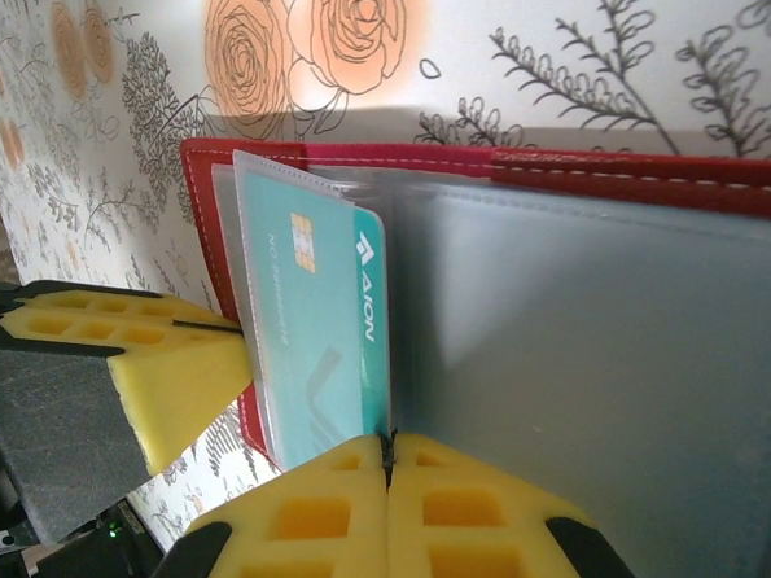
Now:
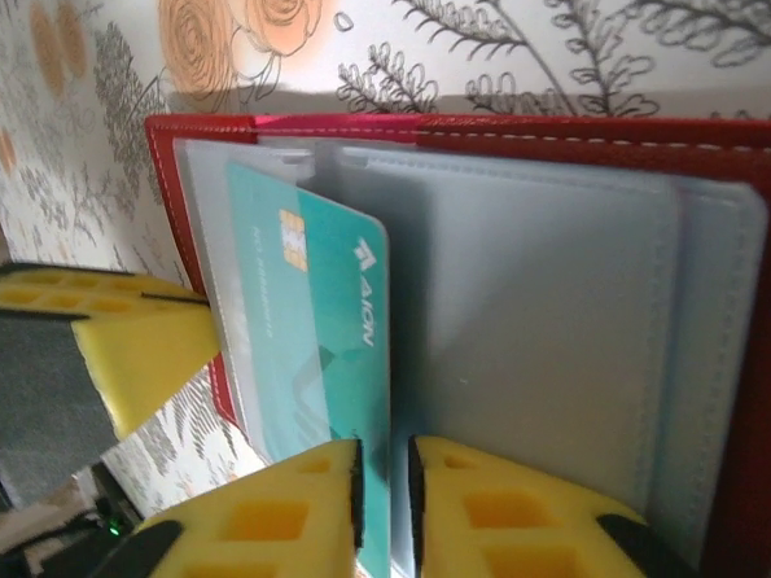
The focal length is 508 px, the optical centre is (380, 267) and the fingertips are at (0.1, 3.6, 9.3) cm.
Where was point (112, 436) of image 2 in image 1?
[144, 472]
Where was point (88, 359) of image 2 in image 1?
[124, 395]
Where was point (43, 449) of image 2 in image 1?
[73, 484]
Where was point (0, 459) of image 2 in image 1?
[28, 494]
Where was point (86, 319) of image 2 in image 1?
[121, 353]
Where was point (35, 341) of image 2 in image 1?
[69, 375]
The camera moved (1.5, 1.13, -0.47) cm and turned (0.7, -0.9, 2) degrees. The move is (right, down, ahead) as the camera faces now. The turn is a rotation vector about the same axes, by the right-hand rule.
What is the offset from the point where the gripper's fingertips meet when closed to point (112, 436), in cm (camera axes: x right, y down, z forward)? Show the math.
Match in image 1: (144, 472)
Lens distortion: small
With the camera's turn undone = (144, 472) rotated by (-0.7, 0.9, -2) degrees = (160, 486)
Shift in y = 486 - 436 = 50 px
Pixels from centre = 486 - 267 = 219 px
Depth = (focal length * move down - pixels from centre * move ahead) / shift = (508 * 1.13 - 219 * (-0.47)) / 50 = (574.04 - (-102.93)) / 50 = 676.97 / 50 = 13.5 cm
Right of the camera = (x - centre x) * depth / focal length = (112 - 380) * 13.5 / 508 = -7.1 cm
Down from the camera = (y - centre y) * depth / focal length = (436 - 267) * 13.5 / 508 = 4.5 cm
Offset = (right, down, depth) - fingertips = (-7.1, 4.5, 13.5) - (0.1, 3.6, 9.3) = (-7.2, 0.9, 4.2) cm
Would closing now pinch that exact spot? no
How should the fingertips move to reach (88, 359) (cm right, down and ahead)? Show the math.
Match in image 1: (124, 395)
Lens distortion: small
With the camera's turn undone = (124, 395) rotated by (-0.7, 0.9, -2) degrees = (138, 409)
Shift in x = 138 - 88 = 50 px
Pixels from centre = 138 - 380 = -242 px
Depth = (focal length * move right - pixels from centre * move ahead) / shift = (508 * 1.5 - (-242) * (-0.47)) / 50 = (762 - 113.74) / 50 = 648.26 / 50 = 13.0 cm
Right of the camera = (x - centre x) * depth / focal length = (88 - 380) * 13.0 / 508 = -7.5 cm
Down from the camera = (y - centre y) * depth / focal length = (359 - 267) * 13.0 / 508 = 2.4 cm
Offset = (right, down, depth) - fingertips = (-7.5, 2.4, 13.0) - (0.1, 3.6, 9.3) = (-7.6, -1.2, 3.7) cm
Would closing now pinch that exact spot? no
